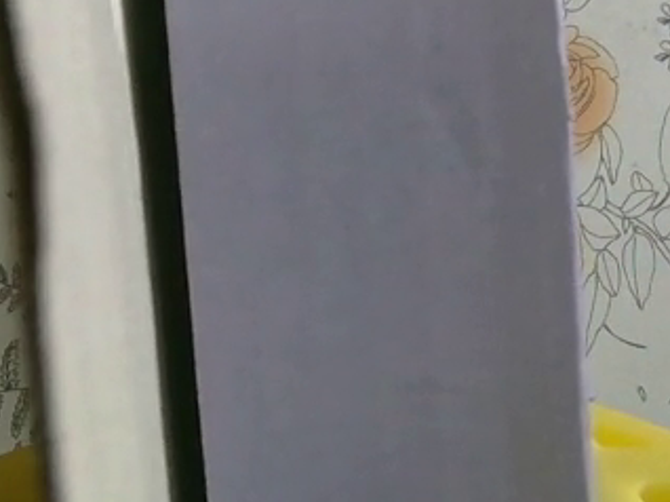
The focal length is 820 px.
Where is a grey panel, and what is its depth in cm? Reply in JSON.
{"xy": [355, 161], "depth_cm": 5.3}
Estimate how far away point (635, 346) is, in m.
0.195
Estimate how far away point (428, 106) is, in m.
0.053
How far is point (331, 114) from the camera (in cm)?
5.3
